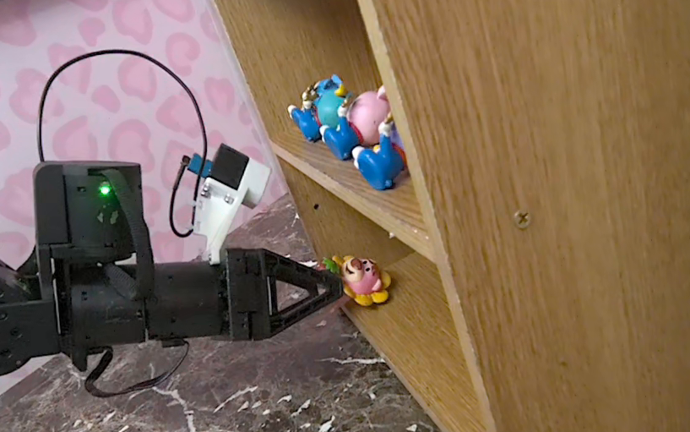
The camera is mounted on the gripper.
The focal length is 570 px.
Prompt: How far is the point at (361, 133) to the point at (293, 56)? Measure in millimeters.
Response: approx. 168 millimeters

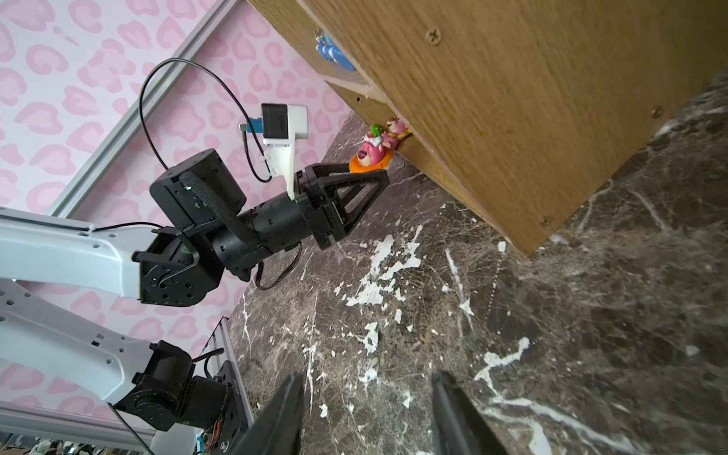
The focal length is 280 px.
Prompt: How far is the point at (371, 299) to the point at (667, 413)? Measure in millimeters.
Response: approx. 248 millimeters

